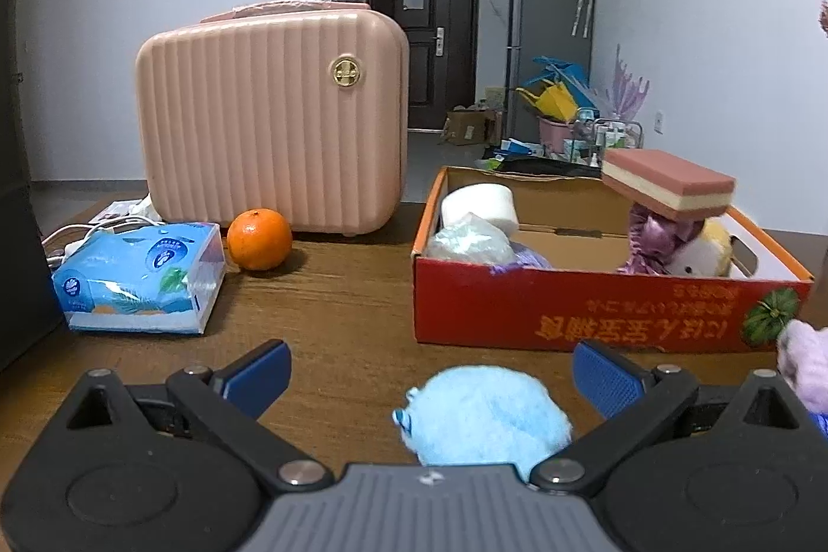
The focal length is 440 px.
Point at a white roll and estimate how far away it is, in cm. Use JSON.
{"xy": [486, 200], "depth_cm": 33.9}
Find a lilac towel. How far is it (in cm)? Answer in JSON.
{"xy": [658, 237], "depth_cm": 31.2}
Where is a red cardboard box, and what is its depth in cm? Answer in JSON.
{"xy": [572, 219], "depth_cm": 49.7}
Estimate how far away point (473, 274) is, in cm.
28.4
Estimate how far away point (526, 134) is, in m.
2.966
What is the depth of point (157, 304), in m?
0.279
